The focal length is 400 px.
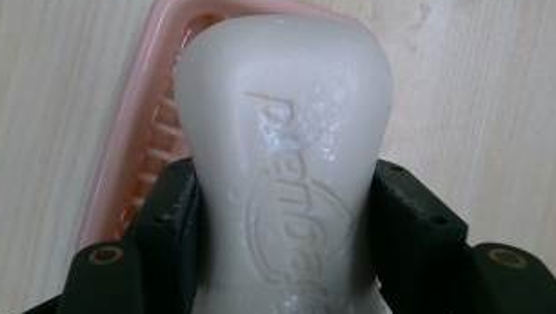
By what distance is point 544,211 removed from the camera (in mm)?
180

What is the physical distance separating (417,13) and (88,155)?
5.94 inches

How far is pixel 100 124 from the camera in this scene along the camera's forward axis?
0.523 ft

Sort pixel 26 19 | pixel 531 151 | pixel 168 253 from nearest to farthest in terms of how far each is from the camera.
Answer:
pixel 168 253 < pixel 26 19 < pixel 531 151

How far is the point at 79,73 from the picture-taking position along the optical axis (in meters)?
0.16

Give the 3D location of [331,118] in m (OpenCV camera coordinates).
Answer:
(0.010, -0.007, 0.073)

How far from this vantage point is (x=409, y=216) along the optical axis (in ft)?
0.23

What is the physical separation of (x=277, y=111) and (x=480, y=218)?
0.466 feet

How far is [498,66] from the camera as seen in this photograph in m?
0.18

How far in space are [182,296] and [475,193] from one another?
0.491ft

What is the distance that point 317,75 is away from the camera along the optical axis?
0.07m

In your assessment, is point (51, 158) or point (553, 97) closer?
point (51, 158)

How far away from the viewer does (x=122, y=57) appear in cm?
16.0

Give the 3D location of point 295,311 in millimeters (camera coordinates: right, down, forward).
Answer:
(3, 27, 68)

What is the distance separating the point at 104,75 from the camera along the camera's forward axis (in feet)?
0.52

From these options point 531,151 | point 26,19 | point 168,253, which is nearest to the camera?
point 168,253

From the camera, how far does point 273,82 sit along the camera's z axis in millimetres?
71

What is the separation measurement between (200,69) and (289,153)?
0.02 meters

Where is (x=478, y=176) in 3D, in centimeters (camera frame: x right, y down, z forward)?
(8.6, 0.9, 17.7)

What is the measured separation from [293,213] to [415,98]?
0.12m

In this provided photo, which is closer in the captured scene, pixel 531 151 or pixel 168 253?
pixel 168 253

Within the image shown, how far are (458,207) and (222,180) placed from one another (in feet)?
0.45

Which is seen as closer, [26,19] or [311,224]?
[311,224]
